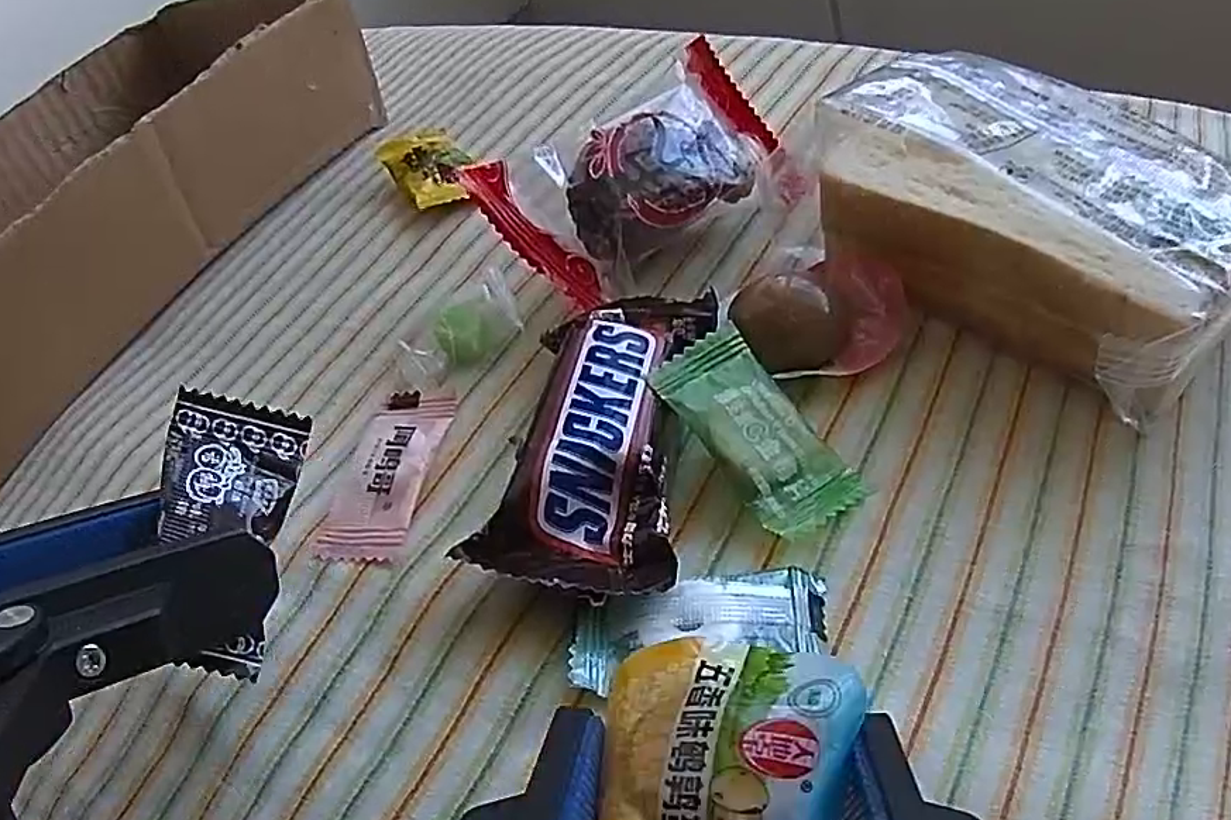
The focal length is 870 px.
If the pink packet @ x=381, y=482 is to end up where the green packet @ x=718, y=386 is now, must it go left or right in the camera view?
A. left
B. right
B. right
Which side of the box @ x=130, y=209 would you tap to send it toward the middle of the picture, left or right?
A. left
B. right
A. left
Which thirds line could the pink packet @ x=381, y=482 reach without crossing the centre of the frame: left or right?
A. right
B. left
B. left
